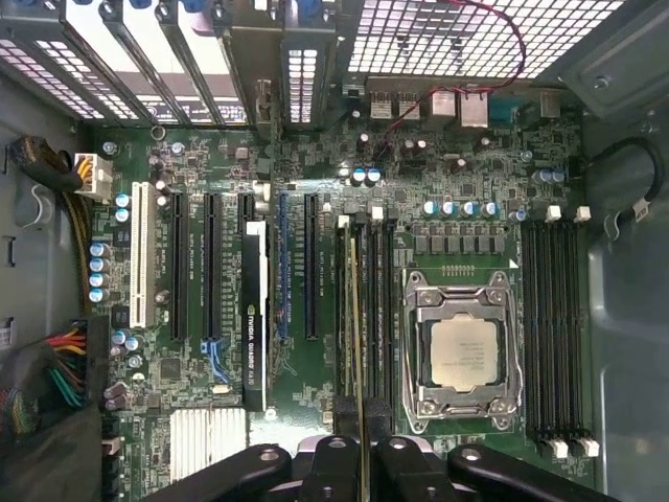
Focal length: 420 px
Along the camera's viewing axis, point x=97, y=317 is 9 in out.
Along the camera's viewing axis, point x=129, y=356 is 10 in out.
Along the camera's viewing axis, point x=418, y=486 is 4 in out.
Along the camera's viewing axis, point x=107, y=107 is 9 in out.
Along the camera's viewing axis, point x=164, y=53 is 7 in out.
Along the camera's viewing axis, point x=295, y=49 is 7 in out.
